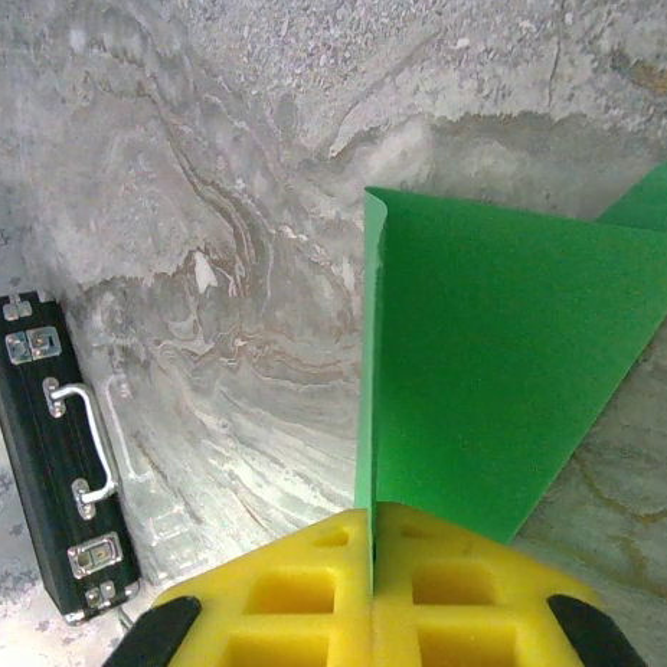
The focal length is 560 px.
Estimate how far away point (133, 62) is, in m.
0.253
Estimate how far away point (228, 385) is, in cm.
24.8
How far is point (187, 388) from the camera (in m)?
0.291
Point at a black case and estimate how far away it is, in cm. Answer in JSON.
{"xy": [88, 566], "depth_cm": 48.7}
